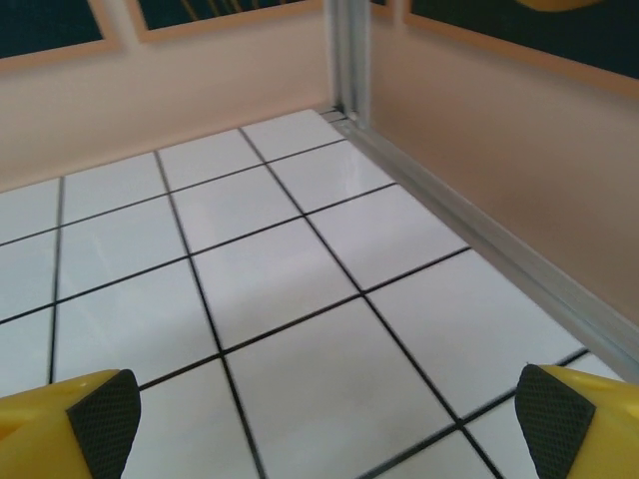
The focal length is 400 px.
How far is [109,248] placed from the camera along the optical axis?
32.8 centimetres

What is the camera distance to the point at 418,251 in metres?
0.298

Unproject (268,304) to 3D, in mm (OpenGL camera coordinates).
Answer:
(-35, -42, -272)

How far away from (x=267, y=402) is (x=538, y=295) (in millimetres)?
187

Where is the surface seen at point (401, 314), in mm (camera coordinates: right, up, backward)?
(54, -46, -257)

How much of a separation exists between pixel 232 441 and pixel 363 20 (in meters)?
0.461

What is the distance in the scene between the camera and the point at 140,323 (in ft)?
0.876

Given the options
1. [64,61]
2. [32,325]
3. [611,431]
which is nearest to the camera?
[611,431]

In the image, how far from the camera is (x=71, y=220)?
14.25 inches

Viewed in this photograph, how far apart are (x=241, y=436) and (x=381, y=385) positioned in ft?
0.265

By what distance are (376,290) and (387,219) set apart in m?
0.080

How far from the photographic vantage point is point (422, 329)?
0.812 ft

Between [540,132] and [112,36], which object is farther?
[112,36]

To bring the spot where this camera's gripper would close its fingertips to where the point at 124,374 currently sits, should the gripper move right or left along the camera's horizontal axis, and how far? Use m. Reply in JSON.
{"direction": "left", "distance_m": 0.046}

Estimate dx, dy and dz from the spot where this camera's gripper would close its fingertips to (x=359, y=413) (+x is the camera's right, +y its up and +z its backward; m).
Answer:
(0.020, -0.057, -0.118)

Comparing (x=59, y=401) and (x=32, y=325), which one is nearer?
(x=59, y=401)

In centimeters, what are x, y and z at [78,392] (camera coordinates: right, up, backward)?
(-4.8, -3.0, -7.8)

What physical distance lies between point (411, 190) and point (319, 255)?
0.386ft

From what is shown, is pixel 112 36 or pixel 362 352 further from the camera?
pixel 112 36

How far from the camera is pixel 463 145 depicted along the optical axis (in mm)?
378

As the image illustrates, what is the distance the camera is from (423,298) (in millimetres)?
266

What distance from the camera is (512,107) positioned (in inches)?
12.52

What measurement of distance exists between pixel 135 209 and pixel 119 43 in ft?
0.604

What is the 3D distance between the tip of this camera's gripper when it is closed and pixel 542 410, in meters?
0.047

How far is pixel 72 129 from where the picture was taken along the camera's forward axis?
16.89 inches

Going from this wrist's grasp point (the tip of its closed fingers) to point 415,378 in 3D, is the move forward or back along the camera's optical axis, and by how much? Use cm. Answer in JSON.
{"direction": "forward", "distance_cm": 13.0}

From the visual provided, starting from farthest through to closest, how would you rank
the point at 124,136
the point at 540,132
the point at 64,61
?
the point at 124,136 > the point at 64,61 > the point at 540,132
